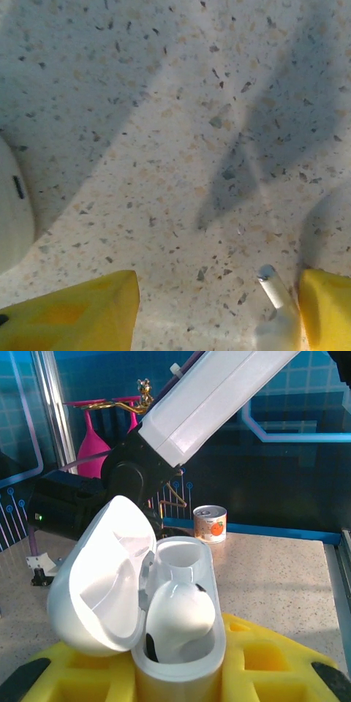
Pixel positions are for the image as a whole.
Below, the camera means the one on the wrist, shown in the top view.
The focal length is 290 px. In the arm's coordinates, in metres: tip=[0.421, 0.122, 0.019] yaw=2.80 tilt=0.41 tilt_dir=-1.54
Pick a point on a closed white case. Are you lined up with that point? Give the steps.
Closed white case: at (0, 212)
Going straight down, the gripper lands at: (220, 278)
Error right in the image: about -0.067 m
Error up in the image: about 0.025 m
Image right, in the arm's axes = (cos(yaw), sin(yaw)) = (cos(2.80), sin(2.80)) = (-0.942, 0.335)
Image up, in the arm's axes = (-sin(yaw), cos(yaw)) = (-0.335, -0.942)
Move = error right * image right + error up * image up = -0.067 * (-0.942, 0.335) + 0.025 * (-0.335, -0.942) = (0.055, -0.046) m
New position = tip + move = (0.421, 0.122) + (0.055, -0.046) = (0.476, 0.076) m
Distance to move = sqrt(0.055^2 + (-0.046)^2) = 0.072 m
Lined up (within 0.02 m)? 0.072 >= 0.02, so no
